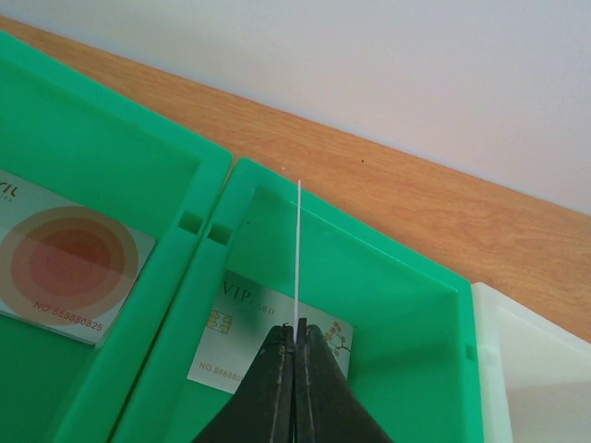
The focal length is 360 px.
Operator: i need the depth for the pale VIP card near 226,332
Roughly is fine.
Robot: The pale VIP card near 226,332 sits about 18cm away.
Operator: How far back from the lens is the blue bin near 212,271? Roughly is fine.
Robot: I can't find the blue bin in this picture.
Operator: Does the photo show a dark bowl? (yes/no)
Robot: No
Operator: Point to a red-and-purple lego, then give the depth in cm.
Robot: I can't see the red-and-purple lego here.
Operator: Can you tell how far the point at 512,250 is from the camera? Roughly is fine.
Robot: Looks like 35cm.
